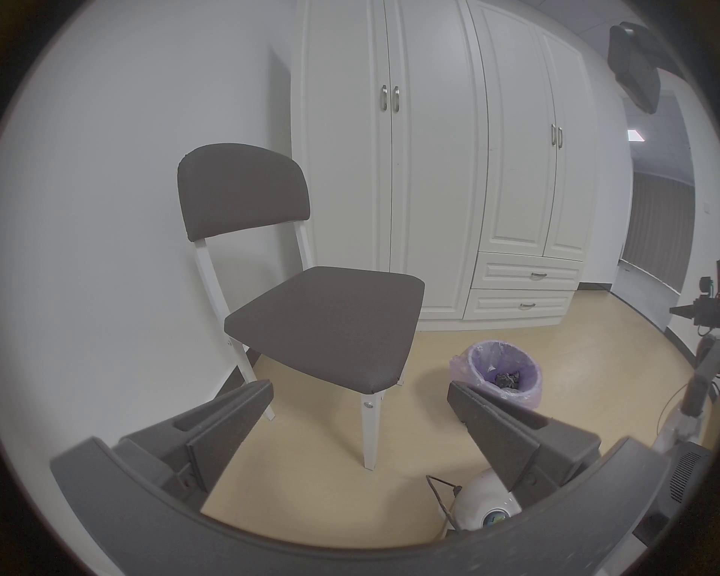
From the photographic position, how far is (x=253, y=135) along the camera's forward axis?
67.2 cm

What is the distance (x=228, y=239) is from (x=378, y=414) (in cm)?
74.9

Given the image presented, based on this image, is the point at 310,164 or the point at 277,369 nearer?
the point at 310,164

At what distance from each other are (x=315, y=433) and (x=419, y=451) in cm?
32.7

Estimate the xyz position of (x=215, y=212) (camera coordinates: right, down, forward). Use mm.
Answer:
(-287, -153, 318)

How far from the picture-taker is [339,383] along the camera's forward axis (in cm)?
24.6

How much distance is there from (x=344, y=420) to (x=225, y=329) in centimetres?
47.6

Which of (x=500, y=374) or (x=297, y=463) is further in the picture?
(x=500, y=374)

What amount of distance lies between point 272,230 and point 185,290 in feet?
1.966

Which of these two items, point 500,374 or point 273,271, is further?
point 273,271

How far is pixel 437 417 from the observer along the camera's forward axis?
0.561 m

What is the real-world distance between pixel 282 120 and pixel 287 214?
90.4 centimetres

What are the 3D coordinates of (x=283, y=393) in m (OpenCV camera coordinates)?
(-0.291, 0.403, 0.664)

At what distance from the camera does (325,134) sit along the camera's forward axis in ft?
2.051

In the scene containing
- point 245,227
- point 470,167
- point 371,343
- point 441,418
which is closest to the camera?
point 371,343

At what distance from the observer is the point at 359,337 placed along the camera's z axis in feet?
0.996

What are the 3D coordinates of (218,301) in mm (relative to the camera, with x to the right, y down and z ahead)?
(-303, 26, 362)

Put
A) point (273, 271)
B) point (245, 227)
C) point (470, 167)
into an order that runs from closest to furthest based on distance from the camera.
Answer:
point (245, 227) < point (470, 167) < point (273, 271)

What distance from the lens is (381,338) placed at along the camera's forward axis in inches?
11.84

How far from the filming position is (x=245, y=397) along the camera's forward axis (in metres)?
0.073

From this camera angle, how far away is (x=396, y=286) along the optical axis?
47.4 centimetres

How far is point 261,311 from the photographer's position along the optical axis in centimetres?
38.2

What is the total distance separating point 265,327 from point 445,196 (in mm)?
772
